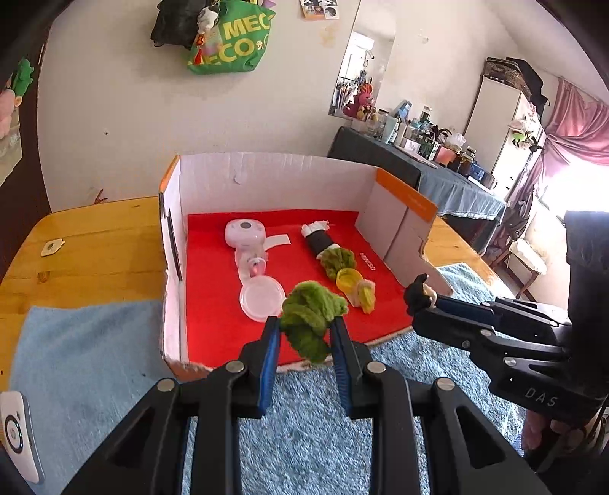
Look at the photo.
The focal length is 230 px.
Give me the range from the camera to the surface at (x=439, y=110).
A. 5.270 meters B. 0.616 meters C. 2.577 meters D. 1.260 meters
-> D
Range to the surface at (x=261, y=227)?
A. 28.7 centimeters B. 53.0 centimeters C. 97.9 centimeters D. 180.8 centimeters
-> A
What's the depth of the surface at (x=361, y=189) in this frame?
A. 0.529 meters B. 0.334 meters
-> B
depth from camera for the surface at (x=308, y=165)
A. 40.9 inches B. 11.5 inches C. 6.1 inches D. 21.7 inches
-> B
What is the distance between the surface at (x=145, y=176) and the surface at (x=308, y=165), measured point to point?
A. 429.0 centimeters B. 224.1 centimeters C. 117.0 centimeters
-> C
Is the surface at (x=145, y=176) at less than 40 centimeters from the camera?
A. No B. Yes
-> A
